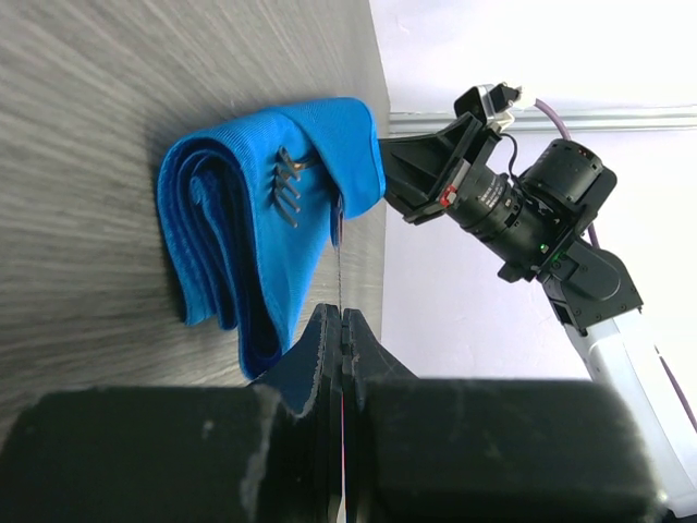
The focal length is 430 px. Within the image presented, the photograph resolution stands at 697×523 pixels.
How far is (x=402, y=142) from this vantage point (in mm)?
369

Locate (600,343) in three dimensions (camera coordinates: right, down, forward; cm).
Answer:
(22.4, 7.1, 37.8)

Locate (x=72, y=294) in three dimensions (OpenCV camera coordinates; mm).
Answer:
(-61, 7, 94)

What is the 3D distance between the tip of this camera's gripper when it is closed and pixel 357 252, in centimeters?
31.2

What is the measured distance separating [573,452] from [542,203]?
40.4 centimetres

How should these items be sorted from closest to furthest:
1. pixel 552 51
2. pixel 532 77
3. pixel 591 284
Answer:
pixel 591 284, pixel 552 51, pixel 532 77

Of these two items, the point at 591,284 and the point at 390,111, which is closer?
the point at 591,284

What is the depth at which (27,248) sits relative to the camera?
0.272 feet

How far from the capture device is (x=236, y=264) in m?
0.141

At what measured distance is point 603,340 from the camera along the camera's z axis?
0.377m

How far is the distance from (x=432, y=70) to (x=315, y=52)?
40.3cm

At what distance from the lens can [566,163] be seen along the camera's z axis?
382mm

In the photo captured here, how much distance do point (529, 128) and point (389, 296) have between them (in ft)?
1.272

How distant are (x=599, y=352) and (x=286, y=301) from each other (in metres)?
0.332

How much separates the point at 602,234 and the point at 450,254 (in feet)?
0.842

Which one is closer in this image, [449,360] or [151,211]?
[151,211]

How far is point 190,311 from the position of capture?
133 mm

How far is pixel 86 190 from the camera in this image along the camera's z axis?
0.097 meters

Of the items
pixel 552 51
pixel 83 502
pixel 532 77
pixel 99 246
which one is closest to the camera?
pixel 83 502

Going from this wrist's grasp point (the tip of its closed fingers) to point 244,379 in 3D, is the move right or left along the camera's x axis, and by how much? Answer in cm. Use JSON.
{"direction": "left", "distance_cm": 4.2}

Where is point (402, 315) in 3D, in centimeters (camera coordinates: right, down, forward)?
(9.3, 9.1, 75.9)

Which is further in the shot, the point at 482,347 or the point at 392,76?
the point at 482,347

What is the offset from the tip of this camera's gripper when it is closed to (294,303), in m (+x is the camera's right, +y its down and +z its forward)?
(-0.019, -0.002, 0.026)

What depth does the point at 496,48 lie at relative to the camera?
1.849 feet

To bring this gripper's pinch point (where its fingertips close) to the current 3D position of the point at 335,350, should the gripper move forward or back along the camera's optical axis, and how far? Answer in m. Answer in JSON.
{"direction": "back", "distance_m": 0.046}

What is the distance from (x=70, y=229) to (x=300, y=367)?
0.193 feet

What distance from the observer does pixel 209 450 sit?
0.031 metres
